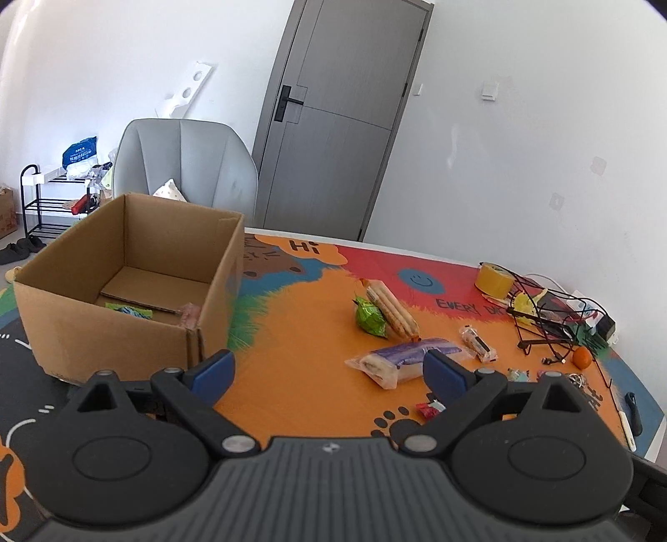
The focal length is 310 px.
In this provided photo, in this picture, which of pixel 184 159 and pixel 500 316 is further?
pixel 184 159

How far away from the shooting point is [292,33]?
1388 millimetres

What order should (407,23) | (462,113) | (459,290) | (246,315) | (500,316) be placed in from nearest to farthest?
(246,315), (500,316), (459,290), (462,113), (407,23)

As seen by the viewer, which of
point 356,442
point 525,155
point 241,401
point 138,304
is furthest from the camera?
point 525,155

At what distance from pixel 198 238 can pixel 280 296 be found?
12.6cm

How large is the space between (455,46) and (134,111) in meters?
1.885

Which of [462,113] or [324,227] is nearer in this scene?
[462,113]

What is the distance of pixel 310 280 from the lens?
446mm

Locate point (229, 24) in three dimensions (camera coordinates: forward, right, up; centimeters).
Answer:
(127.5, -58.4, 147.5)

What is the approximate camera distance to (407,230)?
5.436 feet

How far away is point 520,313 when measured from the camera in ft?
1.667

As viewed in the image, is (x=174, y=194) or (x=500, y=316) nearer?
(x=500, y=316)

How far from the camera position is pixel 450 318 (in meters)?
0.456

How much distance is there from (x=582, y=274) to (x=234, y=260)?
2.997 ft

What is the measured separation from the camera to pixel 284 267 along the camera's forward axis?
460 millimetres

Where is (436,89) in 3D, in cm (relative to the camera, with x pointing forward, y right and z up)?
(143.5, 59.7, 106.7)

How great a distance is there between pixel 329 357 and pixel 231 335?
4.04 inches

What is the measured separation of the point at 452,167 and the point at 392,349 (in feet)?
4.198

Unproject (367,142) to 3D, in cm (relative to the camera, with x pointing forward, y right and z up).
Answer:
(186.5, 24.5, 88.6)

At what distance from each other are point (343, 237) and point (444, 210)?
93.2 cm

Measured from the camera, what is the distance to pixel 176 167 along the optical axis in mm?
798

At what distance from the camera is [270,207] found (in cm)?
194.4

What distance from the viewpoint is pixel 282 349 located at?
30.8 centimetres
